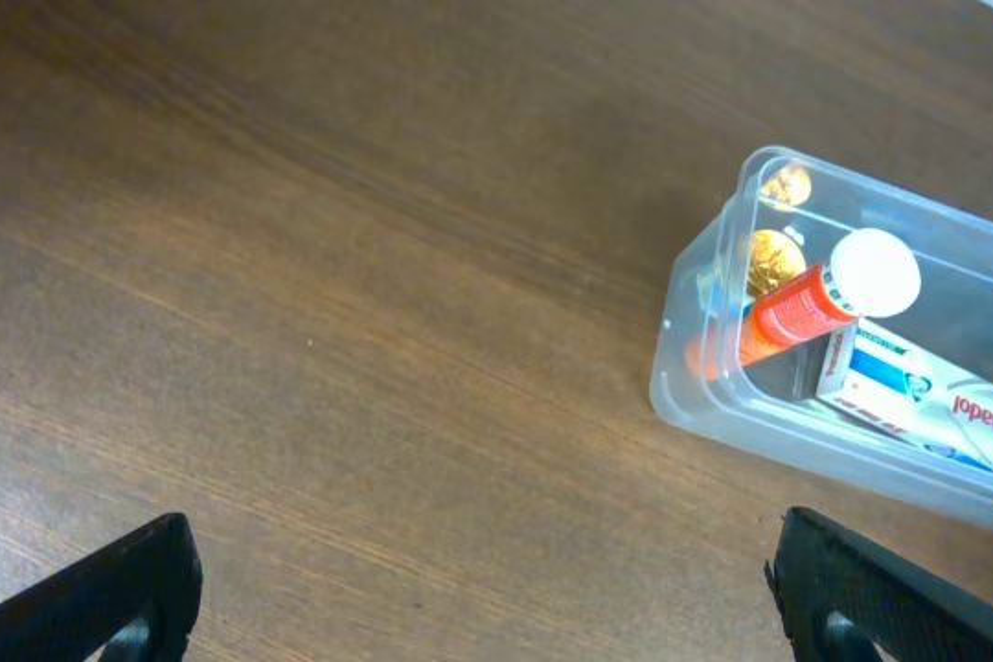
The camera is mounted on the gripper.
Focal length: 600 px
1. How far forward is the container seen at column 992, row 319, measured from the fingertips along where the gripper points? A rough figure will do.
Along the gripper's pointing direction, the container seen at column 992, row 319 lies ahead of the fingertips by 264 mm.
2. Which way is the container seen at column 992, row 319 from the fingertips, left or right, and how far? A rough figure will do.
The off-center distance of the container seen at column 992, row 319 from the gripper centerline is 310 mm right.
3. how far forward must the claw go to be level with the box seen at column 889, row 383
A rough figure will do.
Ignoring sideways offset, the box seen at column 889, row 383 is ahead of the fingertips along the tool axis by 228 mm.
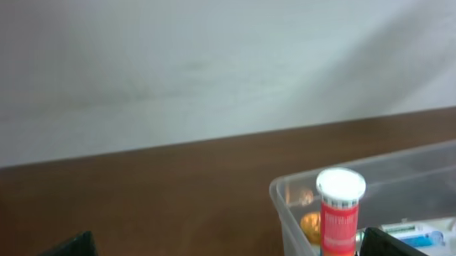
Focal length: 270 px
4. How far forward is the container seen at column 427, row 180, measured from the fingertips along where the gripper points? A rough figure will do.
Along the gripper's pointing direction, the container seen at column 427, row 180 lies ahead of the fingertips by 208 mm.
5. Which way is the container seen at column 427, row 180 from the fingertips, left or right, and how far? A rough figure will do.
The off-center distance of the container seen at column 427, row 180 from the gripper centerline is 239 mm right.
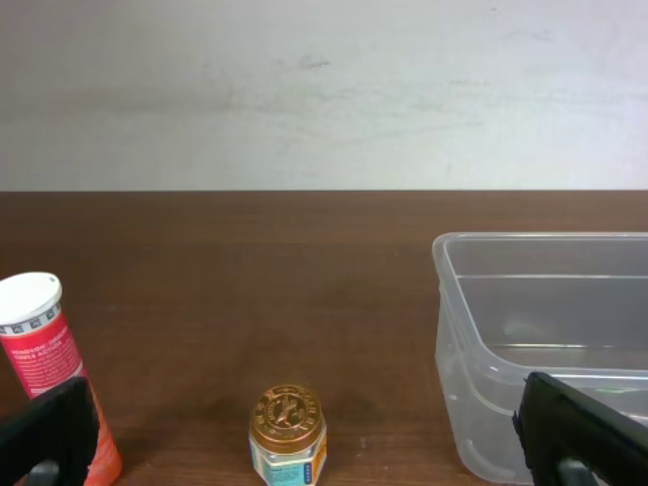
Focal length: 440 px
6. How far forward is the container seen at column 605, row 311, measured from the fingertips along where the gripper points? A rough figure will do.
Along the gripper's pointing direction, the container seen at column 605, row 311 lies ahead of the fingertips by 191 mm.
7. Which way is the small gold-lidded jar seen at column 288, row 423 from the fingertips, left or right, and how far? A rough figure will do.
The off-center distance of the small gold-lidded jar seen at column 288, row 423 from the gripper centerline is 12 mm left.
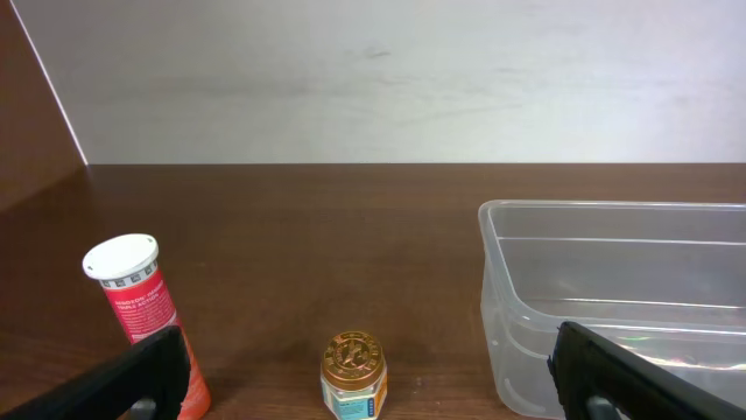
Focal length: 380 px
8. How far forward is the small gold-lidded jar seen at column 353, row 363, measured from the fingertips along where the gripper points? A rough figure will do.
Along the gripper's pointing direction, the small gold-lidded jar seen at column 353, row 363 lies ahead of the fingertips by 100 mm.
9. Which way is the container seen at column 623, row 267 from the fingertips, left or right, and how far? A rough figure will do.
The off-center distance of the container seen at column 623, row 267 from the gripper centerline is 209 mm right.
